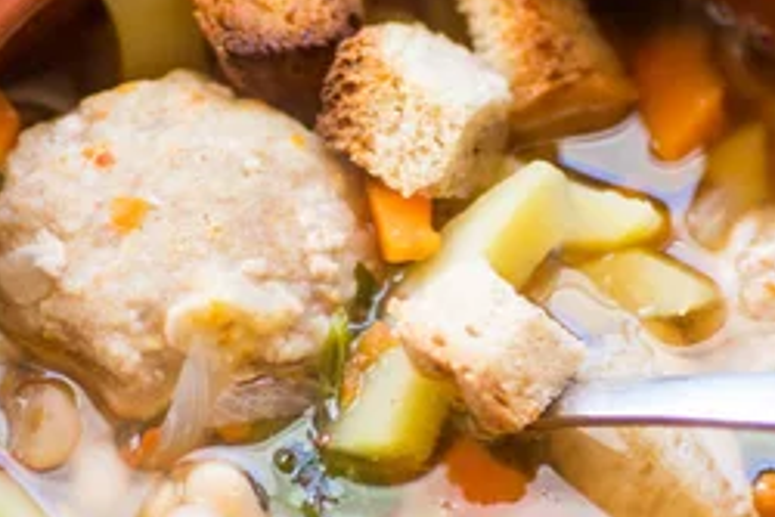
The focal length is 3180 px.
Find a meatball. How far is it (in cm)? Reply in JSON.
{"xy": [172, 239], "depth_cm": 35.6}
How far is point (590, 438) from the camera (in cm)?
35.2
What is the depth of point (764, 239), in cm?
37.4
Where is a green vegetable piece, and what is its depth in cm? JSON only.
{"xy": [506, 227], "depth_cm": 36.2}
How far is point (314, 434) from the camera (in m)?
0.357
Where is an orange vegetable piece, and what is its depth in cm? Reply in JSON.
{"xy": [680, 88], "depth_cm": 38.3}
